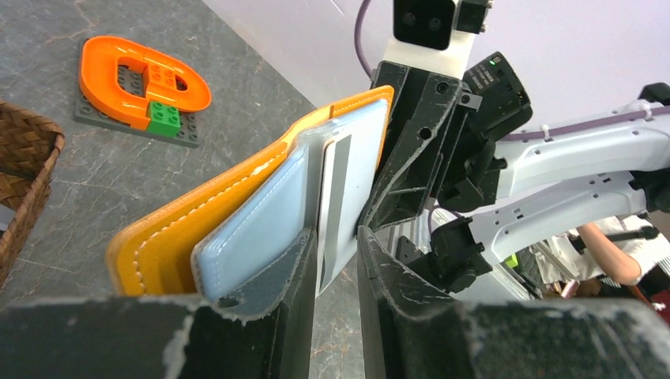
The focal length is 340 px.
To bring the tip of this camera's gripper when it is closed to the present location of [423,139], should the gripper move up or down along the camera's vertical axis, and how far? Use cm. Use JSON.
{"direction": "up", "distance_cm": 5.1}

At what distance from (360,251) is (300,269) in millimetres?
29

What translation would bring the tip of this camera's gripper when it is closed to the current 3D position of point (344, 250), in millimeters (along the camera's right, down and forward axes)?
(4, 14, 35)

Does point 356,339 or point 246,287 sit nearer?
point 246,287

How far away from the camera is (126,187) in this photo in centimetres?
34.0

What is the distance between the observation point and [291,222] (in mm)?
124

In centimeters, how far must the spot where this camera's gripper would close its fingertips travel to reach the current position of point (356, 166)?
3.3

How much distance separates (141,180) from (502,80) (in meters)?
0.359

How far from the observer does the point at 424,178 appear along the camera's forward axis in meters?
0.240

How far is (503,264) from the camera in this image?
933mm

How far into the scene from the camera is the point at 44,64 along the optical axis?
1.165 ft

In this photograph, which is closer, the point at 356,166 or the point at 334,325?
the point at 356,166

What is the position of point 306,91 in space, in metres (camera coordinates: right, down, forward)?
(-0.072, -0.213, 0.732)

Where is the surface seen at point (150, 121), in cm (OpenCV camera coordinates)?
(-20.9, -7.6, 37.2)

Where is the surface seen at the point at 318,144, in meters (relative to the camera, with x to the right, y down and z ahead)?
(-0.008, -0.017, 0.126)

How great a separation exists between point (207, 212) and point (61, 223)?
0.275 meters

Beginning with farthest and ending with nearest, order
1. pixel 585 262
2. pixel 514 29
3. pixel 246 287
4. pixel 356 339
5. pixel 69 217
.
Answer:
pixel 585 262, pixel 514 29, pixel 356 339, pixel 69 217, pixel 246 287

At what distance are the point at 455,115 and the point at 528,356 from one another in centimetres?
23.1

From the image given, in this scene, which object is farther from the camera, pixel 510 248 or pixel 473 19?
pixel 510 248

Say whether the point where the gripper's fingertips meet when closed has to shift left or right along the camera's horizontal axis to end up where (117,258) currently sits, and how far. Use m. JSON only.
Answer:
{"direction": "left", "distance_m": 0.049}

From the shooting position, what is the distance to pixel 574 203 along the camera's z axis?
16.41 inches

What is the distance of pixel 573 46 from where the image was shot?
0.597m

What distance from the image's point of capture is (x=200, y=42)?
569mm

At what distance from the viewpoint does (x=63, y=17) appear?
0.405 meters

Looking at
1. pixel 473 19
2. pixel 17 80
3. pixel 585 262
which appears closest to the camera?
pixel 473 19

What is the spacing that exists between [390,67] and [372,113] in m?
0.086

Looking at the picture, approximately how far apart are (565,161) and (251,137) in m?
0.408
